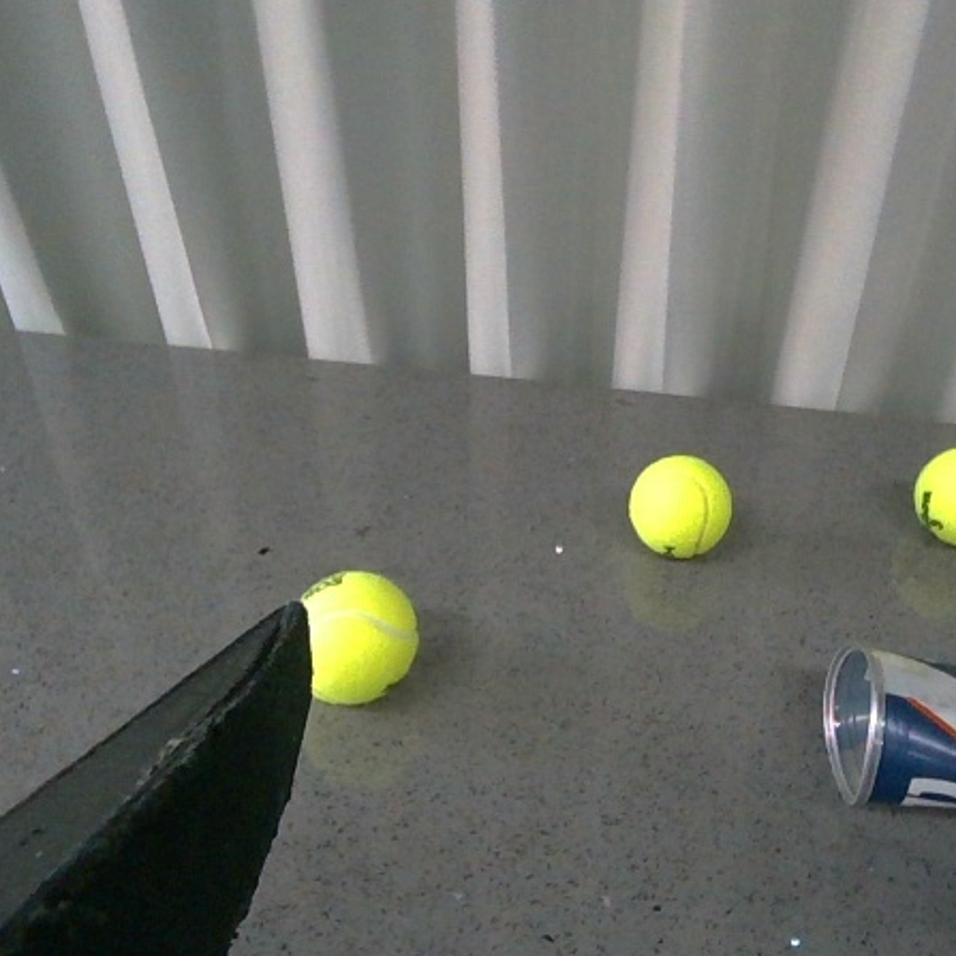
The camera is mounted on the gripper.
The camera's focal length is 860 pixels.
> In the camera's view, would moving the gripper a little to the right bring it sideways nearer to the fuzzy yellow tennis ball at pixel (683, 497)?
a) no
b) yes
b) yes
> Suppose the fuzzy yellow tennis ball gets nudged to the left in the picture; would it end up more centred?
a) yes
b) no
a) yes
